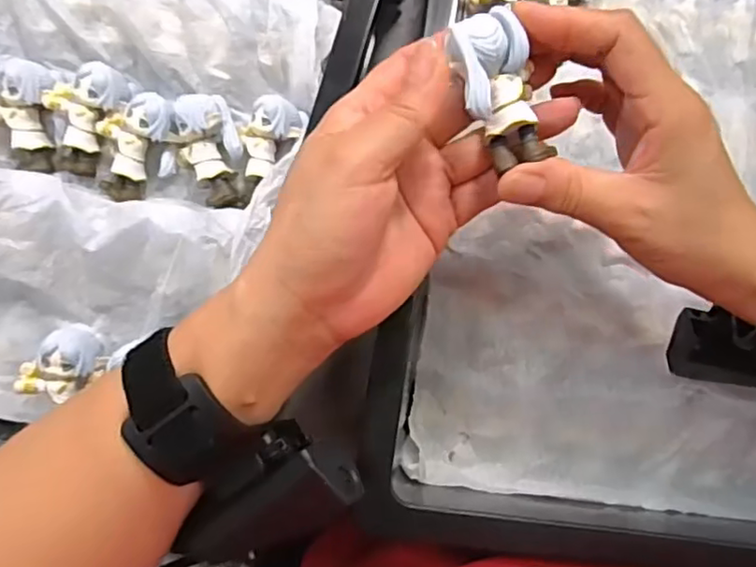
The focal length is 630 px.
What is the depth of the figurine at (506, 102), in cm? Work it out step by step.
Endpoints: (477, 14), (526, 163)
Real size ≈ 6.1 cm
Apparent size = √((526 - 477)² + (163 - 14)²) = 157 px
Depth = focal length · real size / apparent size = 630 · 6.1 / 157 = 24.5 cm
